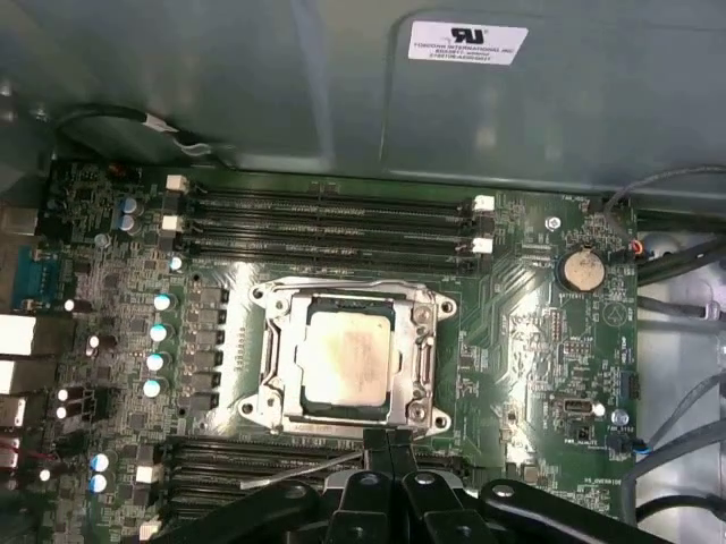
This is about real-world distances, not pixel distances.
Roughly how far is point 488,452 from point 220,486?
129 millimetres

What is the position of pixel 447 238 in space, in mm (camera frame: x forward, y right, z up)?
(225, 44, 19)

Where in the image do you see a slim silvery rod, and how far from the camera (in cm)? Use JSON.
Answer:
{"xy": [301, 470], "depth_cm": 20.8}

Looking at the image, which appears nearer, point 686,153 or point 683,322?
point 686,153

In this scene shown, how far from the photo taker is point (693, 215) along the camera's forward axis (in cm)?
24.3

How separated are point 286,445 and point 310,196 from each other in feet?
0.402

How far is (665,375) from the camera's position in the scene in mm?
234

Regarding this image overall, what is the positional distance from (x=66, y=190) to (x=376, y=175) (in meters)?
0.159

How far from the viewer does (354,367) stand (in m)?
0.212

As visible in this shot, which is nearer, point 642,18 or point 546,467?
point 642,18

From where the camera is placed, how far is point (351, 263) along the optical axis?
0.224m

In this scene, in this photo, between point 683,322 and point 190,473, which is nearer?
point 190,473

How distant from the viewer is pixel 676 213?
0.798 ft

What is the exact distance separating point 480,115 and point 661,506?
0.680ft

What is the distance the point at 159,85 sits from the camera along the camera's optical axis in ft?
0.528

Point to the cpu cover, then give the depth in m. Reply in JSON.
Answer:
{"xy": [424, 354], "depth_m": 0.215}

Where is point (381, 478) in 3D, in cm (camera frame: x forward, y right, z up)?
(11.3, 0.5, -5.1)

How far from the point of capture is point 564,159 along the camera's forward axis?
195 millimetres

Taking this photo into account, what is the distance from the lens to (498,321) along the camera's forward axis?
22.3 cm
